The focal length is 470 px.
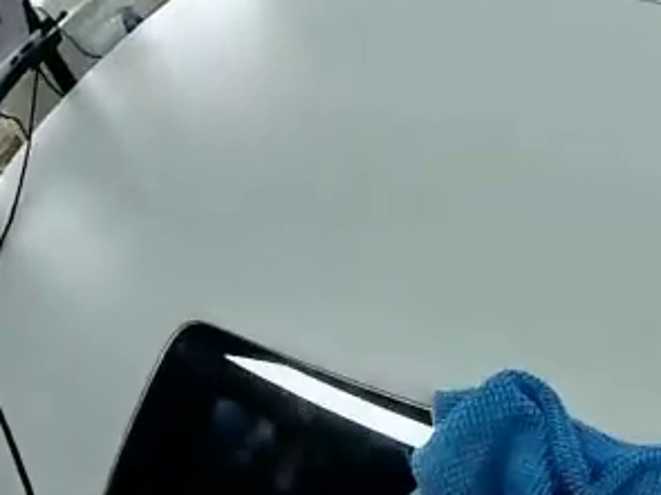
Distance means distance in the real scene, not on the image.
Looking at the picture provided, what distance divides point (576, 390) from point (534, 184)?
0.09 metres

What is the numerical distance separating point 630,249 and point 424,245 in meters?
0.08

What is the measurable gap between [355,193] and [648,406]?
0.508 ft

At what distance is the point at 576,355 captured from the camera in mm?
135

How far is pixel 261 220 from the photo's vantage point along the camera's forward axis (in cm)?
23.5

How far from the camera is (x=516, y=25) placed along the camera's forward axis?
0.905ft

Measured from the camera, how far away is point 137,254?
0.871 feet

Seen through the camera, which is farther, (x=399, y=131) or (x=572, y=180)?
(x=399, y=131)

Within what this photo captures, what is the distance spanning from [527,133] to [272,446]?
0.18m

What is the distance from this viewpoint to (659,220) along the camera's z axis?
0.15 meters

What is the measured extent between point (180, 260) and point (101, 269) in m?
0.07

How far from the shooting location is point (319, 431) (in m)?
0.15

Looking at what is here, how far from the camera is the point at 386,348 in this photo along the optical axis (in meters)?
0.17

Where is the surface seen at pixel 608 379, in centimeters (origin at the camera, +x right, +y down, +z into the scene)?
(8.6, 4.2, 12.6)

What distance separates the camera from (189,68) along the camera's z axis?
42.3cm

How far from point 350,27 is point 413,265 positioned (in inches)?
9.64

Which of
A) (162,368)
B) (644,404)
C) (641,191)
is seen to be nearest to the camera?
(644,404)

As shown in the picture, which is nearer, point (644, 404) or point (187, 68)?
point (644, 404)

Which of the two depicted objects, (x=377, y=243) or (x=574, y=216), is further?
(x=377, y=243)

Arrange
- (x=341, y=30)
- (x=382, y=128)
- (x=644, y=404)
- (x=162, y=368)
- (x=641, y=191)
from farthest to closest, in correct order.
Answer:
(x=341, y=30) → (x=382, y=128) → (x=162, y=368) → (x=641, y=191) → (x=644, y=404)

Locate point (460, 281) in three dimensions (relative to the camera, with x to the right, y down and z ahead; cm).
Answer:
(4.8, 1.2, 17.0)

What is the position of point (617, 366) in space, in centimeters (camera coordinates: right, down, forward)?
(9.0, 3.8, 12.7)

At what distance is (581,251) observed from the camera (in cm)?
15.7
